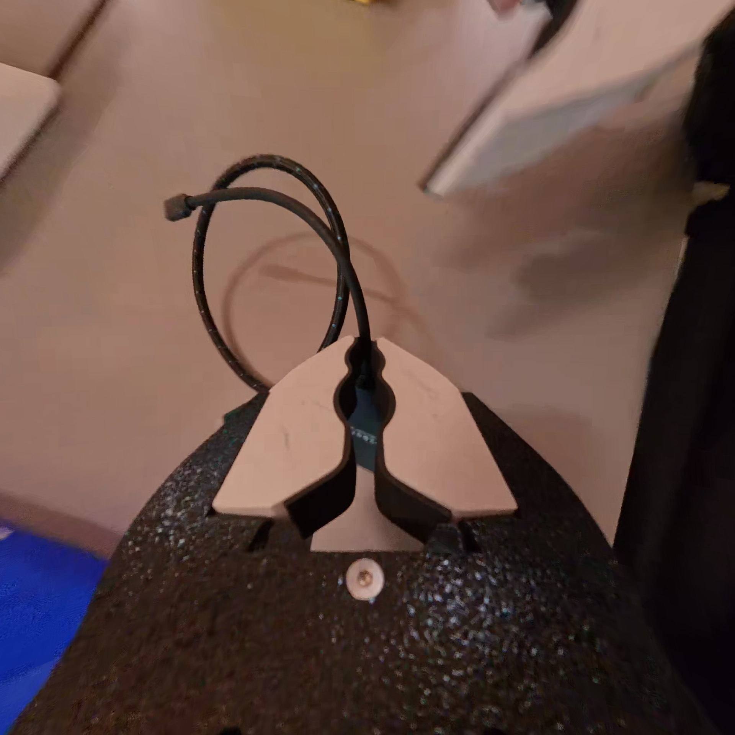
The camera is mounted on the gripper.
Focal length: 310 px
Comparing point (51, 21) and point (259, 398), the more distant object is point (51, 21).
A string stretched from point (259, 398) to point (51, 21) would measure 56 cm.
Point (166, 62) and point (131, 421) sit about 35 cm from each other.
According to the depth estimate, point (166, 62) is 31 cm from the camera.
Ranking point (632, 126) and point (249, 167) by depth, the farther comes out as point (632, 126).
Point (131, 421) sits 23 cm from the camera.
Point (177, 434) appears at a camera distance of 22 cm.
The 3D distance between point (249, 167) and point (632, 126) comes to 28 cm.
